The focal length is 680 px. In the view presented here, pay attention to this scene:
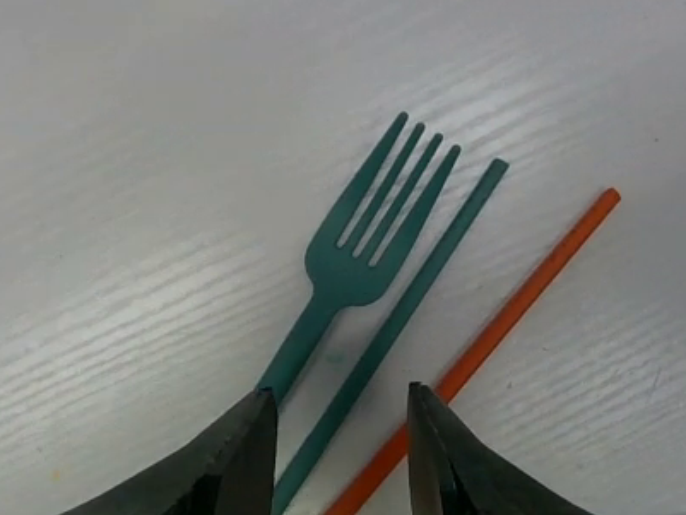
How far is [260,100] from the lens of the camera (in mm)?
174

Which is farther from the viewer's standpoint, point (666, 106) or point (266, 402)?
point (666, 106)

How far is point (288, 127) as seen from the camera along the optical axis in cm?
17.4

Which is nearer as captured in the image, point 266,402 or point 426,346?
point 266,402

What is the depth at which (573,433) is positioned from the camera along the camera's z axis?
0.170 metres

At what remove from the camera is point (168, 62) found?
17.5cm

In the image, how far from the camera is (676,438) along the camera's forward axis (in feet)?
0.555

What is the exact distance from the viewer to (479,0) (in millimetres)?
172

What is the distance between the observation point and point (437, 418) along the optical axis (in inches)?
4.67

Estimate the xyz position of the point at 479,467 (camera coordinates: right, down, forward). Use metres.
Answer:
(0.020, 0.030, 0.094)

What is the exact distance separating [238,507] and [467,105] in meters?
0.115

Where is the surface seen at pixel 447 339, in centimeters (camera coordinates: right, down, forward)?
(2.7, 2.1, 17.2)

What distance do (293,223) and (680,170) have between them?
99 mm

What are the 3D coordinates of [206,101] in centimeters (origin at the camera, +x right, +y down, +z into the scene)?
(-3.4, -3.9, 17.5)

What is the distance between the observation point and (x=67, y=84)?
0.176 m

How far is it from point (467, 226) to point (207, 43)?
3.13 inches

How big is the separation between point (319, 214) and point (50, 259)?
0.070m

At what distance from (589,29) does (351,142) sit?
0.065 m

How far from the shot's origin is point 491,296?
17.1cm

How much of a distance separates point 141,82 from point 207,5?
25mm
